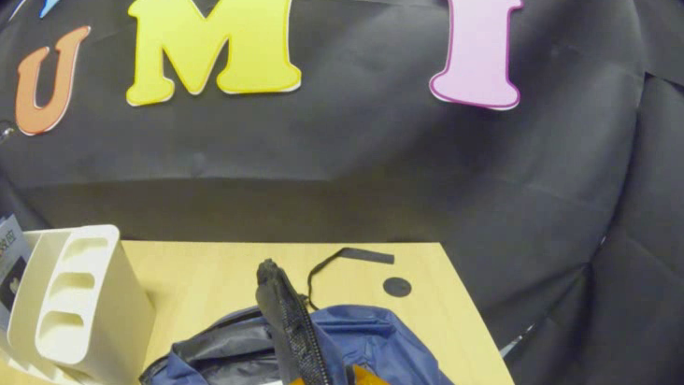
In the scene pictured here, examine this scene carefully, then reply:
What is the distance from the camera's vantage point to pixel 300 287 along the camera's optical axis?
1.803 feet

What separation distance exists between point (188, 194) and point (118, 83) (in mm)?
337

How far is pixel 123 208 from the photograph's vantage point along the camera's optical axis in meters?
0.601

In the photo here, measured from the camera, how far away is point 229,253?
2.083 feet

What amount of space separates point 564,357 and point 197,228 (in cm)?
108.2

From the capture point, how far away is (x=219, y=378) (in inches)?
12.15

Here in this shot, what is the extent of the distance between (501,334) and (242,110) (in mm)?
1010

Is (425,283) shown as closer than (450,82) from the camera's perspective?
No

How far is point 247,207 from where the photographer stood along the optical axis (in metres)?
0.614

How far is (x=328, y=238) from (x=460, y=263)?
32.9cm

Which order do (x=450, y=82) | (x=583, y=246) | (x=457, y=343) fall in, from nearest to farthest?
(x=457, y=343), (x=450, y=82), (x=583, y=246)

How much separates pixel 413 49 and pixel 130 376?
732mm

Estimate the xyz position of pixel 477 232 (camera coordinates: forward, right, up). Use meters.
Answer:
(0.657, 0.310, -0.089)

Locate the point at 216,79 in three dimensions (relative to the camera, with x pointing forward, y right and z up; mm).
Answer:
(505, -222, 249)

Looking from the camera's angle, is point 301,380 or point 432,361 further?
point 432,361

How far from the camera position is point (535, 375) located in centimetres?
67.2

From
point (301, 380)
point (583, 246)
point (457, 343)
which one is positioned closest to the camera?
point (301, 380)

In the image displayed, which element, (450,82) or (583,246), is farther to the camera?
(583,246)

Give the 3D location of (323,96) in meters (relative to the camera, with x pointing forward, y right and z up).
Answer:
(0.519, -0.030, 0.193)

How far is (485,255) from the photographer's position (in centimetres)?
68.3

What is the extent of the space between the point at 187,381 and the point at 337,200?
45.5cm

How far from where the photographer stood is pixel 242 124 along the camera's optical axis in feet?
1.767

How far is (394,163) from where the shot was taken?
57.6 centimetres
